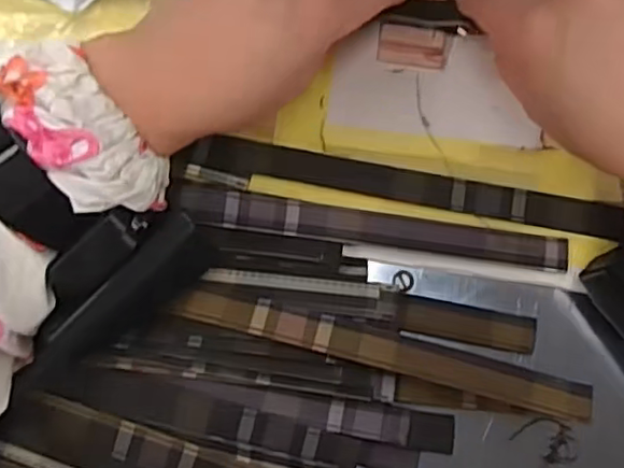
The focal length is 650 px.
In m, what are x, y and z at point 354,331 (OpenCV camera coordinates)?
(0.018, 0.040, 0.267)

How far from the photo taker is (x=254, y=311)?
0.893ft

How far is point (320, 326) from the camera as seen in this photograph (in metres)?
0.269

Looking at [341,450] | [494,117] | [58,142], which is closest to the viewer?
[58,142]

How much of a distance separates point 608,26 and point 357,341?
15.3 cm

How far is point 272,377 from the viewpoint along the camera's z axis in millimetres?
270

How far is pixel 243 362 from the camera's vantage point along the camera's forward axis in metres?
0.270

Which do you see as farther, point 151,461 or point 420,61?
point 420,61

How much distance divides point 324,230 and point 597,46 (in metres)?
0.130

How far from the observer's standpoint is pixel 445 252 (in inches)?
11.59

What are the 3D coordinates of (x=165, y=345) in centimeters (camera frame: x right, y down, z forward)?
(-6.1, 4.7, 27.2)

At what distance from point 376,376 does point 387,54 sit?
0.152m

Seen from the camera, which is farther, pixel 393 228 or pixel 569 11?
pixel 393 228

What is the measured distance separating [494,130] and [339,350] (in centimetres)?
12.9

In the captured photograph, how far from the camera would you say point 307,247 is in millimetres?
284

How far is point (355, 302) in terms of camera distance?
0.276m

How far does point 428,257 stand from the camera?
11.58 inches

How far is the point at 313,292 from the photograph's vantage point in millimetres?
276

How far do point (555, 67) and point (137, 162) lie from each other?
158 mm

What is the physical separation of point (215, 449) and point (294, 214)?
10.4 cm

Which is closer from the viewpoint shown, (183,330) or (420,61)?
(183,330)

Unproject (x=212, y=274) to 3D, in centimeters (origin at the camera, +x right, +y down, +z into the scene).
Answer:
(-4.2, 1.7, 27.8)

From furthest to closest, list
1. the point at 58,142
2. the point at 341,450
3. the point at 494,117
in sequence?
the point at 494,117 → the point at 341,450 → the point at 58,142
